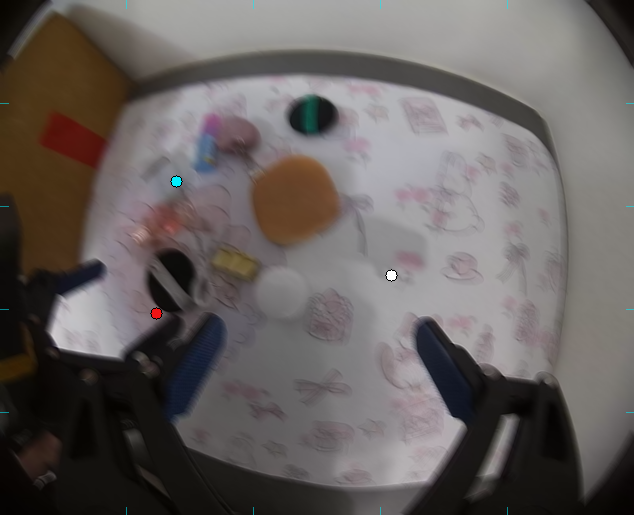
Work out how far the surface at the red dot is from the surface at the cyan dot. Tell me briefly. Approximately 11.8 cm.
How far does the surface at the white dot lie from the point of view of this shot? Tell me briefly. Around 16.1 cm.
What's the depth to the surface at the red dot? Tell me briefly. Roughly 17.9 cm.
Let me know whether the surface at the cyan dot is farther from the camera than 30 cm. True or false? false
